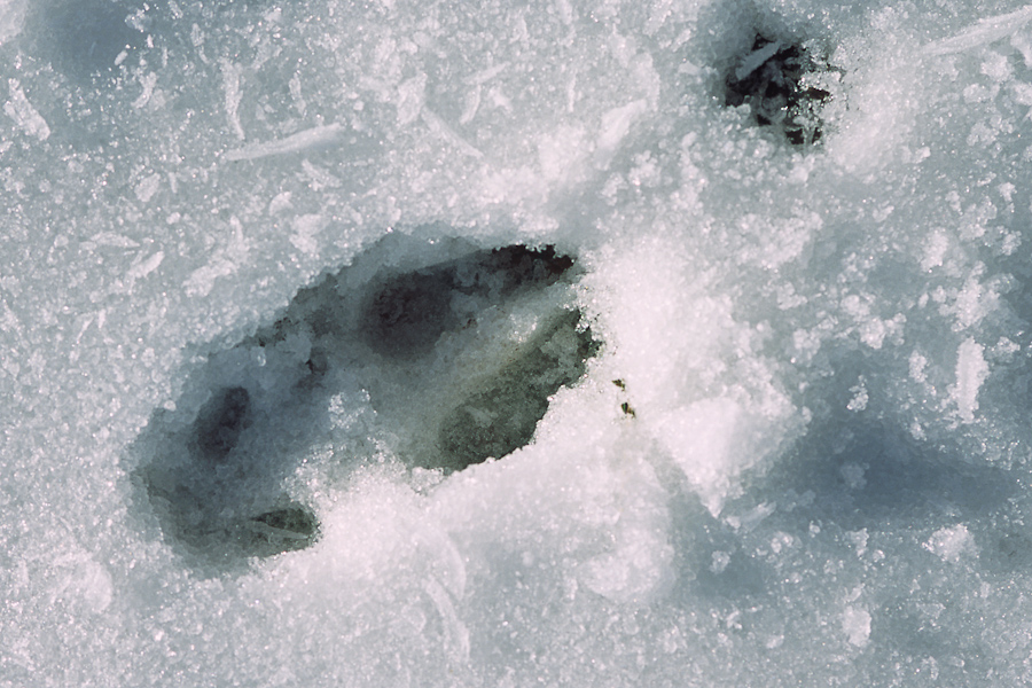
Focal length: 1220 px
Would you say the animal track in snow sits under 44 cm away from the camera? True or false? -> true
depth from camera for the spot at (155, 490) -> 29.0 cm
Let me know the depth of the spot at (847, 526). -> 28.3 cm
